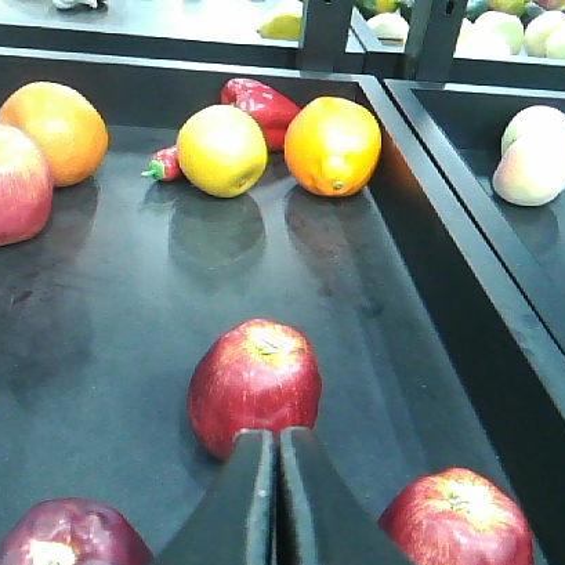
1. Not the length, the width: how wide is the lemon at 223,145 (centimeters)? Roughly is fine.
roughly 8 cm
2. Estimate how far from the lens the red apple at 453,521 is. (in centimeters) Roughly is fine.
roughly 29 cm
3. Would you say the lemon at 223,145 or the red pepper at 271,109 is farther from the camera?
the red pepper
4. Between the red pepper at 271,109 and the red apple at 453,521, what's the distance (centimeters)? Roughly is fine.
roughly 53 cm
